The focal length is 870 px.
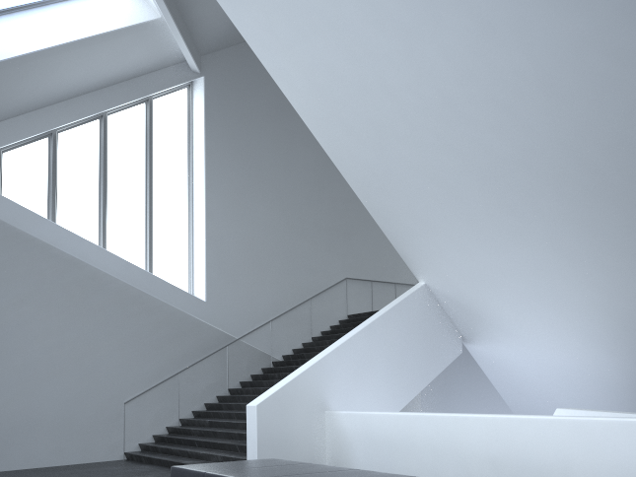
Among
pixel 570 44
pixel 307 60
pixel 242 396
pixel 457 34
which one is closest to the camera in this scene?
pixel 570 44

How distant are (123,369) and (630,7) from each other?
14823 mm

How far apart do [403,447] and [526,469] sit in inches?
109

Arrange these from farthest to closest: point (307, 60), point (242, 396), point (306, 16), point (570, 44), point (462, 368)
1. point (462, 368)
2. point (242, 396)
3. point (307, 60)
4. point (306, 16)
5. point (570, 44)

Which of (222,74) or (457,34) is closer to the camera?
(457,34)

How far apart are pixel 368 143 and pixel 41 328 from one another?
8461 millimetres

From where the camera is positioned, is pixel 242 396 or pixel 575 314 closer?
pixel 575 314

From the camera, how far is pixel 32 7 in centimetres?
1825

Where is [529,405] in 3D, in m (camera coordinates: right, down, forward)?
(5.15, 4.08, 20.98)

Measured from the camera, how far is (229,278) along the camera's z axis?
22706 mm

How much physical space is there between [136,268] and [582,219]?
38.4 ft

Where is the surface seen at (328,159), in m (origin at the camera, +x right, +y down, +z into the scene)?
(0.33, -2.34, 25.99)

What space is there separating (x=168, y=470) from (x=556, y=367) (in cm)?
802

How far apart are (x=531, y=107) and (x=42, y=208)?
12655 millimetres

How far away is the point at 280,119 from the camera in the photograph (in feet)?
81.3

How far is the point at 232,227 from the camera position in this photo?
23.0 m

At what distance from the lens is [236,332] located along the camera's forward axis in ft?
74.2

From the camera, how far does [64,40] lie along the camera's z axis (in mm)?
18191

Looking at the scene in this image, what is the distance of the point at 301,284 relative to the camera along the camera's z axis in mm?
24509

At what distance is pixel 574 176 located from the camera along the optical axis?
11.5 meters

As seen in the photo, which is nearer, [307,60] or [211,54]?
[307,60]

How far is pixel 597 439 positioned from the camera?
9.95m

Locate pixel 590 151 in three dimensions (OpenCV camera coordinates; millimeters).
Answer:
(3405, -1093, 10831)
